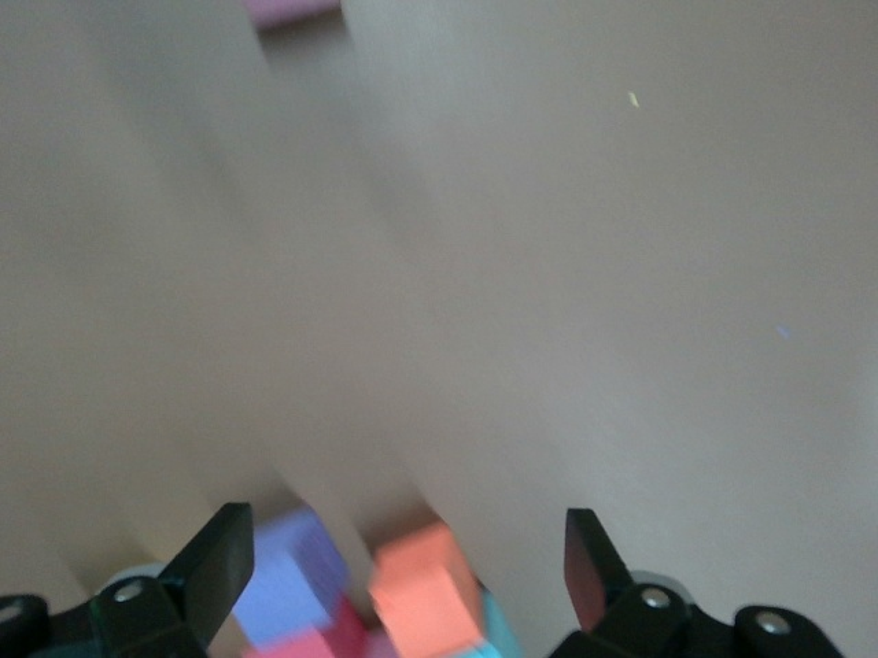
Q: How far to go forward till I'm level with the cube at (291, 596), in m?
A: 0.185 metres.
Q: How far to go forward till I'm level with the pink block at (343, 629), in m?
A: 0.216 metres.
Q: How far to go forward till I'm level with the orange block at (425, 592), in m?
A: 0.180 metres.
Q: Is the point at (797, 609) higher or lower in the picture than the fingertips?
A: Lower.
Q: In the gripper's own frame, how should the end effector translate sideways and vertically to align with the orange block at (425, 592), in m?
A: Left: 0.002 metres and down: 0.127 metres.
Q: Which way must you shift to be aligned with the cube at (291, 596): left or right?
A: Left.
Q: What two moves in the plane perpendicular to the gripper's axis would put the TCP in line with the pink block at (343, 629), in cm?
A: Left: 6.5 centimetres and down: 17.9 centimetres.
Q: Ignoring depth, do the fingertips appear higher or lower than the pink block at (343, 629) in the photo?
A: Higher.
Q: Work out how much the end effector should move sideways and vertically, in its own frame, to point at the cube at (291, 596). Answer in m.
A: Left: 0.094 metres and down: 0.134 metres.
